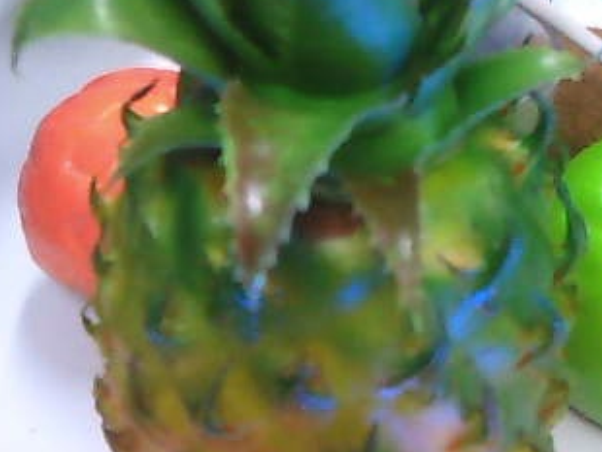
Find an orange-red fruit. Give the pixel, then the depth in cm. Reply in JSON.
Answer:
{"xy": [68, 181], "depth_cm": 24.5}

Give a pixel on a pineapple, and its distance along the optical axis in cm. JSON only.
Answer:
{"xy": [317, 278], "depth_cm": 13.2}

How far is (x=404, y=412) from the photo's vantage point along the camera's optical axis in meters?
0.143

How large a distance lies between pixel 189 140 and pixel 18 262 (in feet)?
0.645

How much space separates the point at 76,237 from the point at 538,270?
143 millimetres

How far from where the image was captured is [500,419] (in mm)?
153

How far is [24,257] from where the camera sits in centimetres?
30.6

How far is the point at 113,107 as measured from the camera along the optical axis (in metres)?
0.249

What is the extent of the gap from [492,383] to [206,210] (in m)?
0.056

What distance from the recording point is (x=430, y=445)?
149mm

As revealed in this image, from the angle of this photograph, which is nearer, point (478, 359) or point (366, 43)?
point (366, 43)

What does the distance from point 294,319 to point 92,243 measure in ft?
0.413

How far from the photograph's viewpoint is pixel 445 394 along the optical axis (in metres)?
0.144

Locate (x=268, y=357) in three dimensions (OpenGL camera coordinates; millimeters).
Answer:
(-5, -20, -139)

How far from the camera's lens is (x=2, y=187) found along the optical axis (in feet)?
1.098

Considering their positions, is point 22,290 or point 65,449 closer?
point 65,449

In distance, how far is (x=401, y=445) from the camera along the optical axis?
0.480ft

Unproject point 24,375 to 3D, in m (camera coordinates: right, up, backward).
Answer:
(-0.084, -0.045, -0.268)

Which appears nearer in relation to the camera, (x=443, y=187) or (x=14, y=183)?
(x=443, y=187)
